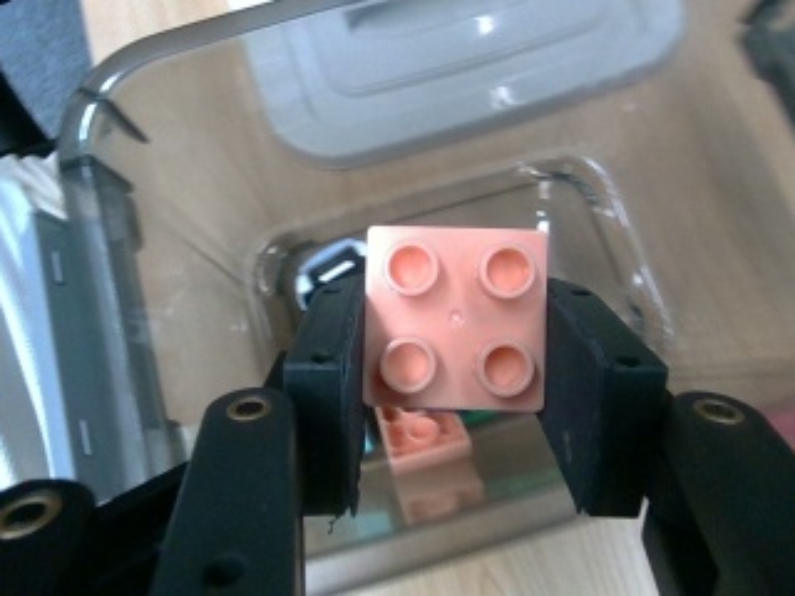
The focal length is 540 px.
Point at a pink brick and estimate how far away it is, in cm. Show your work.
Pixel: (453, 279)
Opposite edges: (453, 409), (457, 230)
Size in the image = √((457 − 453)² + (409 − 230)²) = 179 px
True size ≈ 3.5 cm
Distance = focal length × true size ÷ size in the image = 540 × 3.5 ÷ 179 = 10.6 cm
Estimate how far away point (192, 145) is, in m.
0.20
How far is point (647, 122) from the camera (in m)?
0.30
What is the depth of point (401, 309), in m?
0.11
